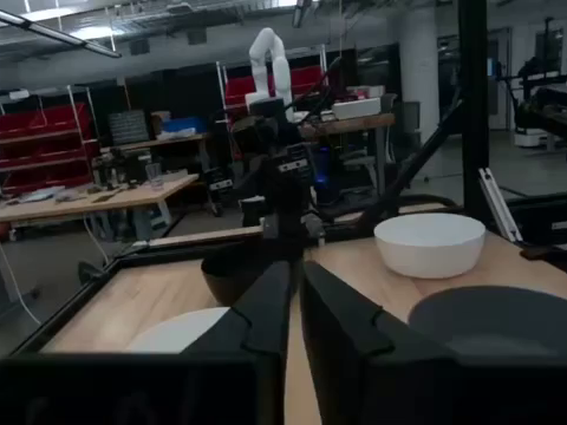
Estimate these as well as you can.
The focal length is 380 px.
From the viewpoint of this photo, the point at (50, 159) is 3.7 metres away.
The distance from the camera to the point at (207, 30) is 4.6 metres.
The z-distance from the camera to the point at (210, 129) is 3.6 metres.
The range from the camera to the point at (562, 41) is 4.3 metres.
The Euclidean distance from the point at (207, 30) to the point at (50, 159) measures 2.4 metres.
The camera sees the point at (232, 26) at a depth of 4.6 metres.
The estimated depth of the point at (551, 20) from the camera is 4.3 metres.
